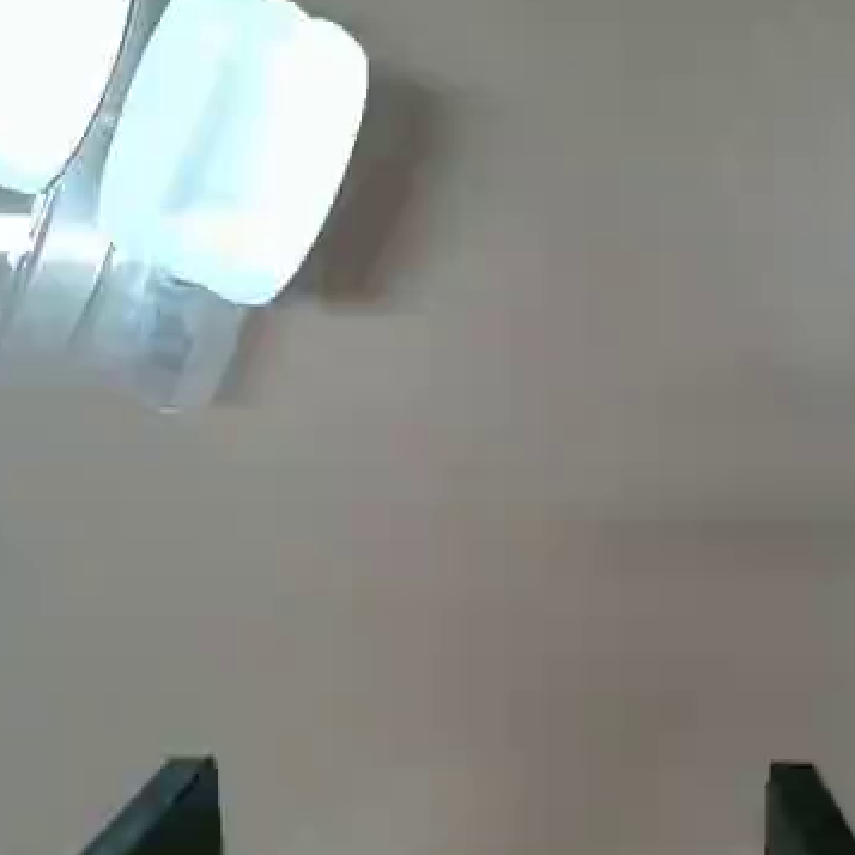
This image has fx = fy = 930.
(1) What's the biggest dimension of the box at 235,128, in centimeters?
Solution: 15.9
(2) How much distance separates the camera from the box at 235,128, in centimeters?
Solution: 47.9
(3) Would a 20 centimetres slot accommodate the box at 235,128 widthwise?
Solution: Yes
